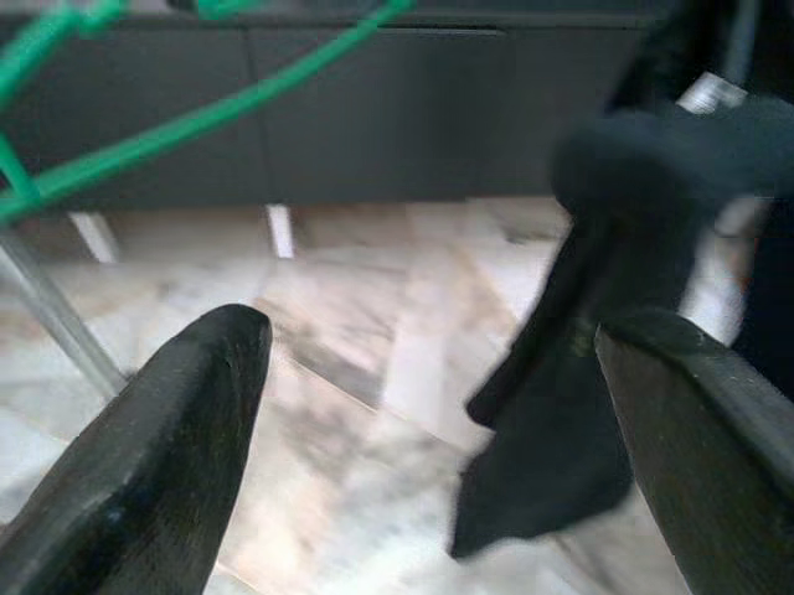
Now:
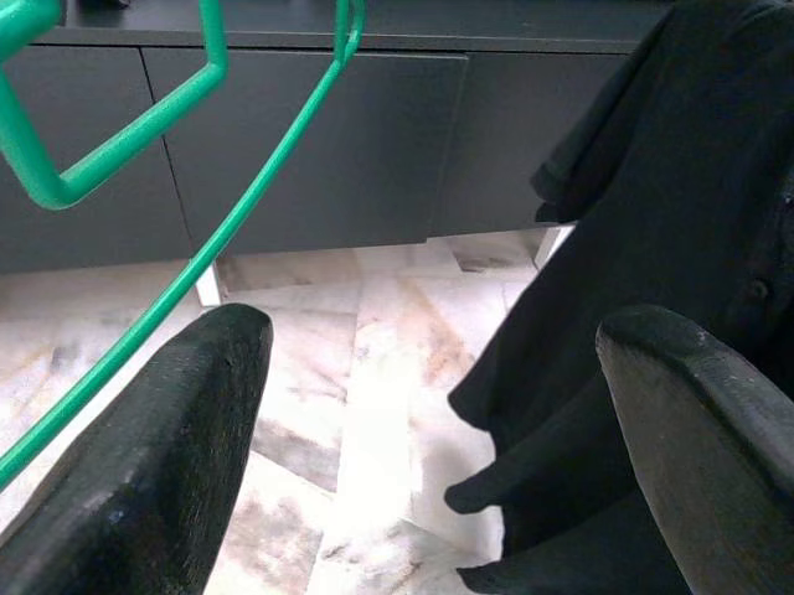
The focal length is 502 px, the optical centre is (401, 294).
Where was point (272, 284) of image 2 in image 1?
[336, 244]
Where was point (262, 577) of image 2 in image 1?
[309, 463]
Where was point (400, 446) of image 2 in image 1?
[436, 379]
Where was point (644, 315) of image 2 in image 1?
on the gripper
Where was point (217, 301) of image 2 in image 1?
[290, 254]
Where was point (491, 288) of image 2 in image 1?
[534, 258]
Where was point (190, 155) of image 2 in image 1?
[277, 112]
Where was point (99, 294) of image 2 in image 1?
[198, 244]
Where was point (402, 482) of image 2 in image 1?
[435, 407]
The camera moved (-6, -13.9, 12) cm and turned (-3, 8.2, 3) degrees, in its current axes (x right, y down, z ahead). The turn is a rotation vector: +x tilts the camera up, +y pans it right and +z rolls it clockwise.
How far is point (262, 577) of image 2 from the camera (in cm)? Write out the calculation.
Match in image 1: (309, 463)
Lens distortion: small
Without the rotation = (309, 463) rotated by (3, -8.2, -3) degrees = (243, 446)
Parallax in y = 446 - 577 = -131 px
Pixels from centre = 446 - 294 = 152 px
Depth = (focal length * move down - pixels from centre * move ahead) / parallax = (502 * (-13.9) - 152 * 12) / (-131) = (-6977.8 - 1824) / (-131) = -8801.8 / (-131) = 67.2 cm
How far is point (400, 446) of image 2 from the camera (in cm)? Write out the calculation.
Match in image 1: (436, 379)
Lens distortion: small
Without the rotation = (436, 379) rotated by (3, -8.2, -3) degrees = (368, 352)
Parallax in y = 352 - 446 = -94 px
Pixels from centre = 352 - 294 = 58 px
Depth = (focal length * move down - pixels from centre * move ahead) / parallax = (502 * (-13.9) - 58 * 12) / (-94) = (-6977.8 - 696) / (-94) = -7673.8 / (-94) = 81.6 cm
